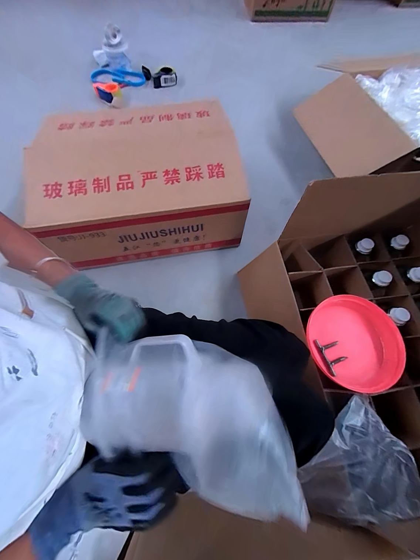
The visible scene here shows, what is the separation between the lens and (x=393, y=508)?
0.430 meters

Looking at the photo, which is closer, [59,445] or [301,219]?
[59,445]

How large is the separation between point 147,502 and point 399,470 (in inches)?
19.67

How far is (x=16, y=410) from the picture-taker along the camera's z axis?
197 mm

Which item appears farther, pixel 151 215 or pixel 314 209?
pixel 151 215

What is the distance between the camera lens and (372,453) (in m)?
0.455

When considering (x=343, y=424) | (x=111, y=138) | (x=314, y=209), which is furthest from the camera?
(x=111, y=138)

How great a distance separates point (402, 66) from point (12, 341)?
178.2 centimetres

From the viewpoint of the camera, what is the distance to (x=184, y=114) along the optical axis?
2.815ft

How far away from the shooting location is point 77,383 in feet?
0.934

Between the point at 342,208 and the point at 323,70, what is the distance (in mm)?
1195

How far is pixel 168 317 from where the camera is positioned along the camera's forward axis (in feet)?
1.415

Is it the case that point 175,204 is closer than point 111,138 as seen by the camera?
Yes

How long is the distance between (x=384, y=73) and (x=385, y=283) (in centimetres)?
108.3

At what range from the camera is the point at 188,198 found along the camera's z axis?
68.4 cm

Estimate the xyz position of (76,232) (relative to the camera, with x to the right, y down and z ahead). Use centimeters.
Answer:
(-42.0, -15.0, 69.7)

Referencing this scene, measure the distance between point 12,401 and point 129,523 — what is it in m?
0.222

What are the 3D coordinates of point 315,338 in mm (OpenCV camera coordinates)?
(282, 156, 590)

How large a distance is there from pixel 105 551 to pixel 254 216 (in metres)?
1.235

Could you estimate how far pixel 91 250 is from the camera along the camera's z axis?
770 mm

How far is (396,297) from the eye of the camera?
651mm

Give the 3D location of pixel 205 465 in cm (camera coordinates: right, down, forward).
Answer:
(-0.5, 19.1, 22.8)

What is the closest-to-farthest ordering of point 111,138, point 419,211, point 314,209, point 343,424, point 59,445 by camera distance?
point 59,445
point 343,424
point 314,209
point 419,211
point 111,138
